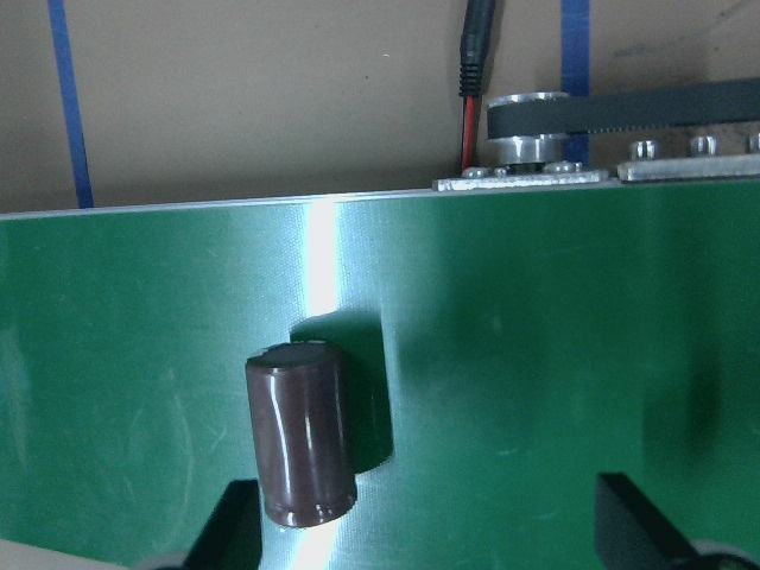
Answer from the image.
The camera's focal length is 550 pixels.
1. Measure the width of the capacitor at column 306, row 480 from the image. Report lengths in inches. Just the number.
1.1
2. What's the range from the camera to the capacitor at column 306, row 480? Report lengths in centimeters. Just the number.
16.7
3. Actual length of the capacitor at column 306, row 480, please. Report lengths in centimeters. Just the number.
5.6
